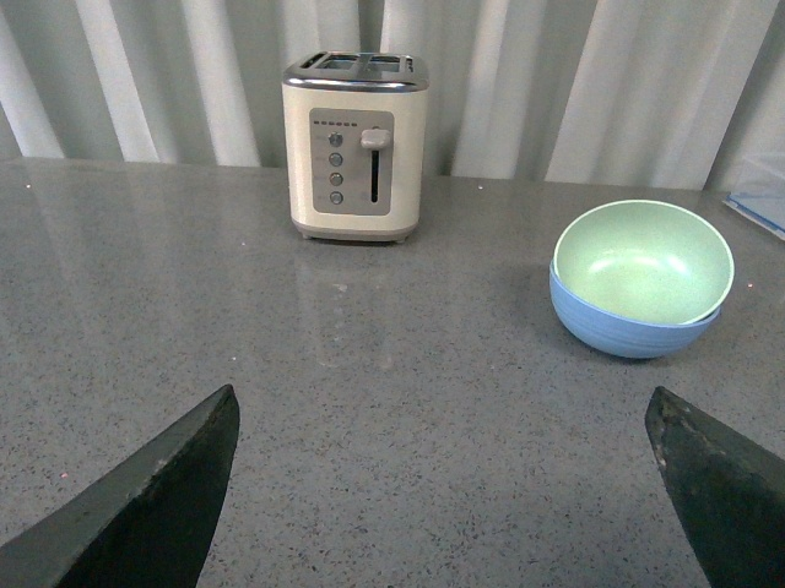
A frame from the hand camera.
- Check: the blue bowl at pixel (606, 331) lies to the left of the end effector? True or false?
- false
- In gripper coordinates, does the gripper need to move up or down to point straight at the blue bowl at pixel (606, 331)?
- down
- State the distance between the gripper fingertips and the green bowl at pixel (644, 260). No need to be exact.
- ~416 millimeters
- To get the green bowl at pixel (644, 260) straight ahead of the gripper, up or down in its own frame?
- down
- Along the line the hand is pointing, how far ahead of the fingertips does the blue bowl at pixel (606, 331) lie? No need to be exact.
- ~232 millimeters
